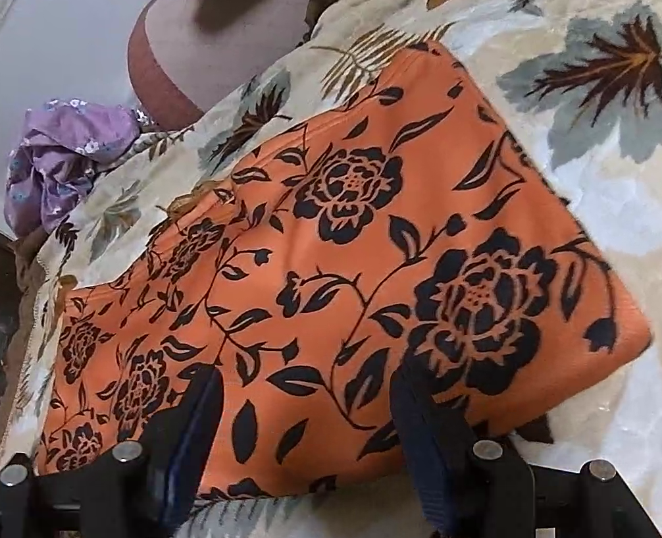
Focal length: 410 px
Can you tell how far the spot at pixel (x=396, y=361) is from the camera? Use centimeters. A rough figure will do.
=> Roughly 17 cm.
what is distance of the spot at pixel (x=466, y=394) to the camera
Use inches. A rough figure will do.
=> Roughly 6 in.
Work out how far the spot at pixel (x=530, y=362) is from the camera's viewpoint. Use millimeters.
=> Roughly 129 mm.
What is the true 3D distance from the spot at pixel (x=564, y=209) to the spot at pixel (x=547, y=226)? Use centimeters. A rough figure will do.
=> Roughly 1 cm.
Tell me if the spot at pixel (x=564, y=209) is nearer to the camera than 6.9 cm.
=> No.
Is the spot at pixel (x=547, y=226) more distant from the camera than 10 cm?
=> Yes.
